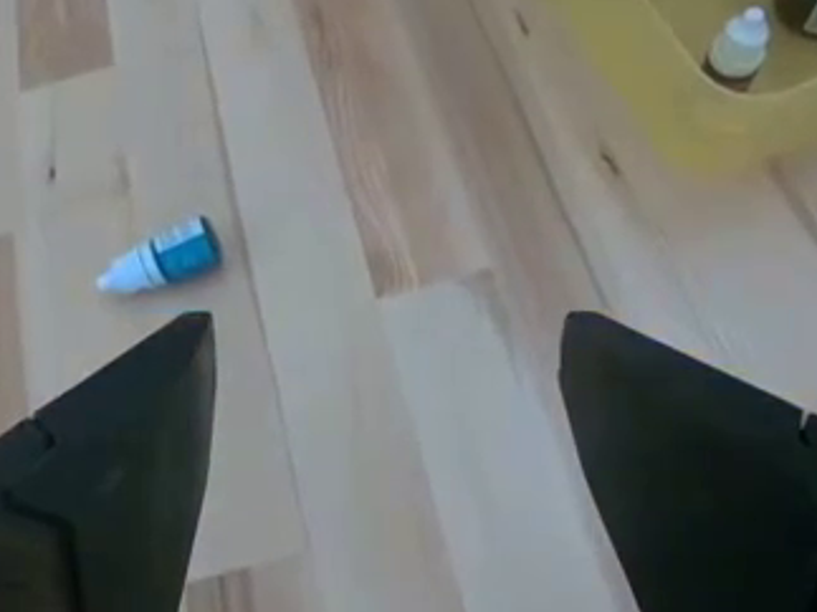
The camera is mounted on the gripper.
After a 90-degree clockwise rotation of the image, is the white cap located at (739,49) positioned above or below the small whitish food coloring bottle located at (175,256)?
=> Below.
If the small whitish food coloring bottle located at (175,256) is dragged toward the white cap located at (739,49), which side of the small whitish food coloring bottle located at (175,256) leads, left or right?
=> Right.
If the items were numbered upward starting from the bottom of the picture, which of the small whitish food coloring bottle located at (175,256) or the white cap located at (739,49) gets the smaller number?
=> The small whitish food coloring bottle.
